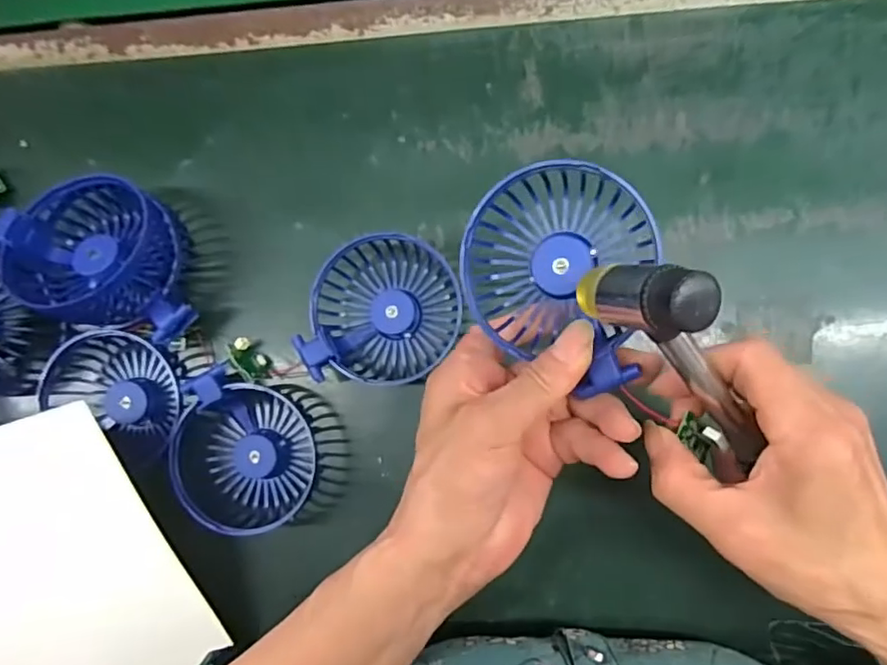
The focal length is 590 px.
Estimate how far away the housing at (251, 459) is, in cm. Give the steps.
Opposite edges: (243, 383), (243, 536)
Real span ~ 9.5 cm
Span in pixels = 536 - 383 = 153 px
Distance from the camera = focal length * real span / span in pixels = 590 * 9.5 / 153 = 36.6 cm
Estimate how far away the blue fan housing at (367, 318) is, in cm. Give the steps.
Opposite edges: (293, 338), (458, 338)
Real span ~ 10.1 cm
Span in pixels = 458 - 293 = 165 px
Distance from the camera = focal length * real span / span in pixels = 590 * 10.1 / 165 = 36.1 cm
